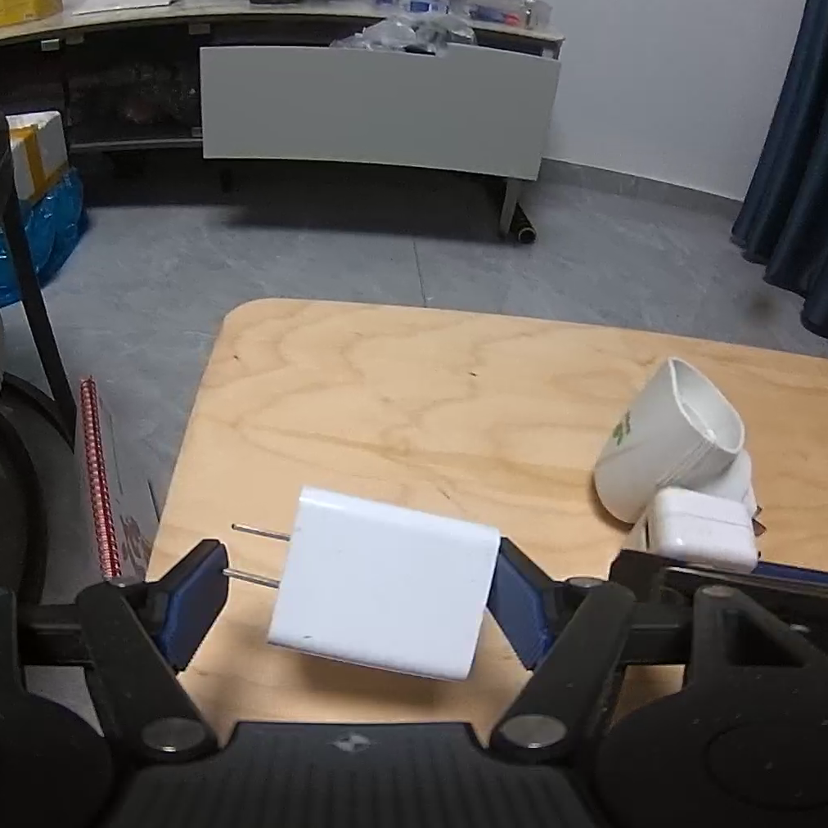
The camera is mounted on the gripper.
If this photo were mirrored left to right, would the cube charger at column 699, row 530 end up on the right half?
no

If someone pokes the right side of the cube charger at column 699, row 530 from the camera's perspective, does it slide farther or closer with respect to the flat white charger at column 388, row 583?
closer

